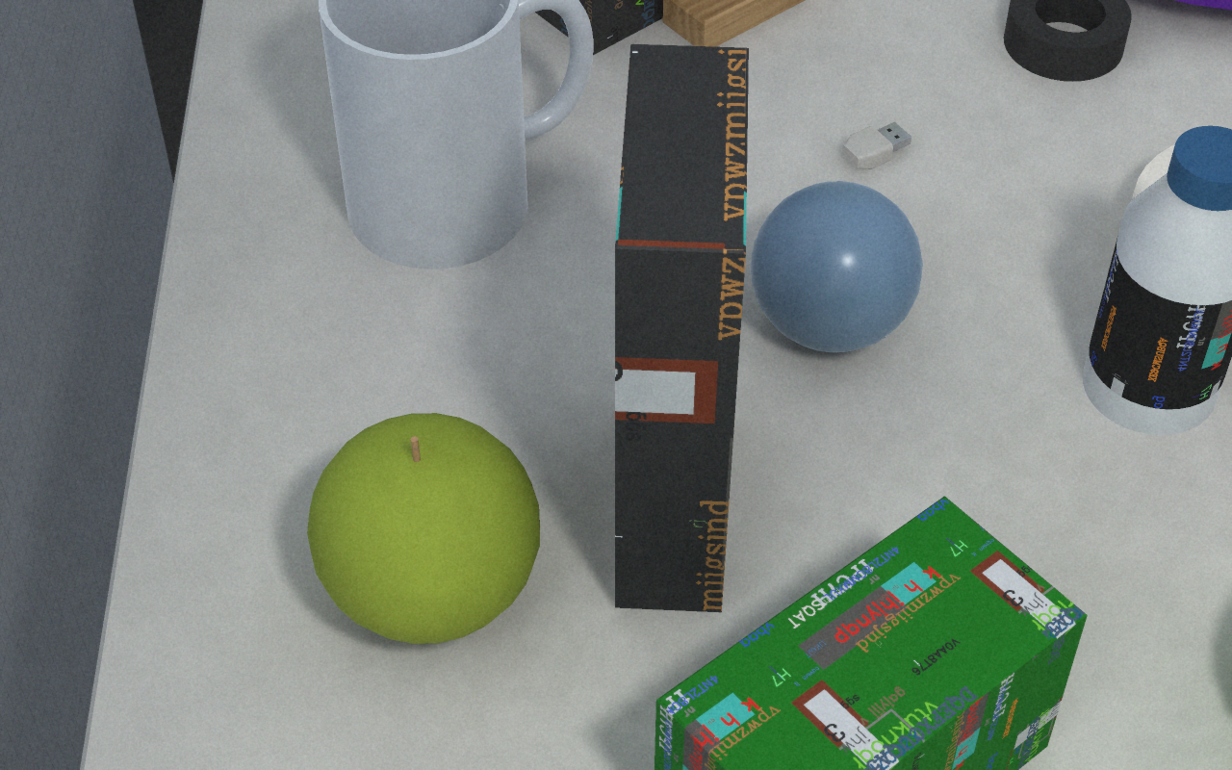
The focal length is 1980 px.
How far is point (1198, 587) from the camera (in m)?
0.709
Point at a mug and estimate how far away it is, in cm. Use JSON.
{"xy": [439, 120], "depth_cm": 76.0}
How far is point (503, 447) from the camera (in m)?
0.675
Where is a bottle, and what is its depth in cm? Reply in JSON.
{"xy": [1168, 295], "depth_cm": 70.5}
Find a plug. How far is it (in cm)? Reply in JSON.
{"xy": [875, 145], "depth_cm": 85.4}
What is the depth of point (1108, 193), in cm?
84.9
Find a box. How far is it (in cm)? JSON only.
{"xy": [678, 321], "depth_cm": 59.2}
